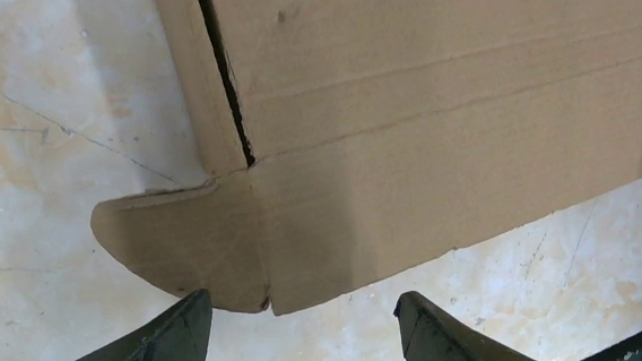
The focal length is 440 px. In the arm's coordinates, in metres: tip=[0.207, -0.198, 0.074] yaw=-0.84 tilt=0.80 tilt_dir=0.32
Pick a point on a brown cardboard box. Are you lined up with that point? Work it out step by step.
Brown cardboard box: at (388, 120)
Where the gripper would land if it went straight down: (305, 299)
Offset right in the picture ≈ 0.027 m
Offset up in the picture ≈ 0.060 m
Picture right, in the arm's axes = (cos(yaw), sin(yaw)) = (cos(-0.84), sin(-0.84)) = (0.667, -0.745)
Picture up, in the arm's axes = (-sin(yaw), cos(yaw)) = (0.745, 0.667)
Move = offset right · picture right + offset up · picture up = 0.027 · (0.667, -0.745) + 0.060 · (0.745, 0.667) = (0.063, 0.020) m
Target = tip + move = (0.207, -0.198) + (0.063, 0.020) = (0.270, -0.178) m
Length of the move = √(0.063² + 0.020²) = 0.066 m
Lined up (within 0.02 m)? 0.066 ≥ 0.02, so no
